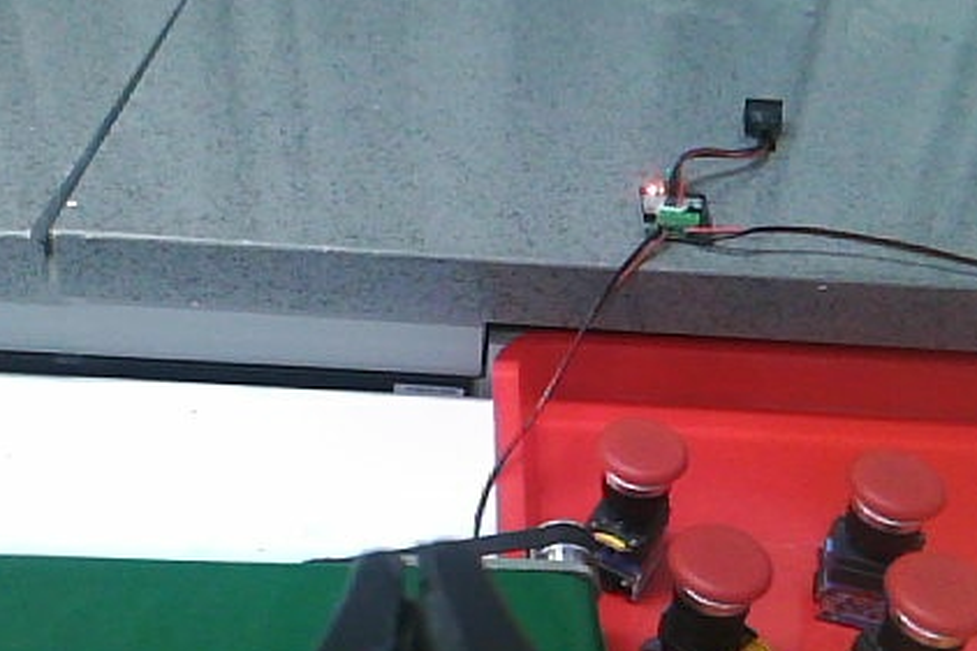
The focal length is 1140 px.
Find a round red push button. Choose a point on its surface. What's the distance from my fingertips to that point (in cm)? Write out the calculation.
Where the fingertips would meet: at (440, 636), depth ~ 11.7 cm
Round red push button: at (941, 598), depth ~ 41.3 cm
Forward = object depth - fingertip depth = 41.3 - 11.7 = 29.6 cm
Right of the fingertips ~ 18.7 cm
Down from the fingertips ~ 6.7 cm
Total distance = sqrt(forward**2 + right**2 + down**2) = sqrt(29.6**2 + 18.7**2 + 6.7**2) = 35.6 cm
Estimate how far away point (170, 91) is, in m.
0.692
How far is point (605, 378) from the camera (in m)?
0.603
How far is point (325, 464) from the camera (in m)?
0.572
